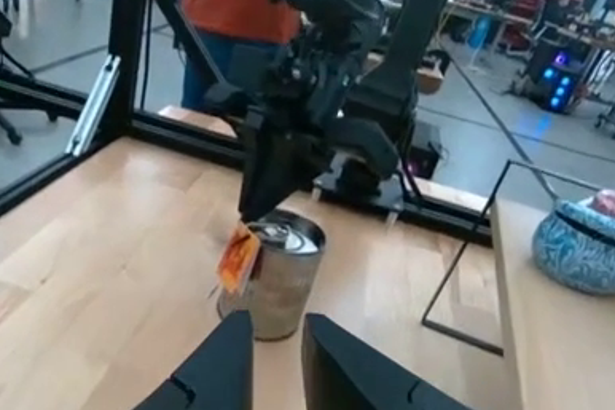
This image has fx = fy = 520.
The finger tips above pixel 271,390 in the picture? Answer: Yes.
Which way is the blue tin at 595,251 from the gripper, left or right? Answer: Right.
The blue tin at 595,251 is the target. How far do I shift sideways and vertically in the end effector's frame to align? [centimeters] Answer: 20.5 cm to the right, then 5.4 cm down.
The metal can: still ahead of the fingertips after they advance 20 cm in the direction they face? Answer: Yes.
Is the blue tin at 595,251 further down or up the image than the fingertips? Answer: Up.
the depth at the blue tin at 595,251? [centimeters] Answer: 30.7 cm.
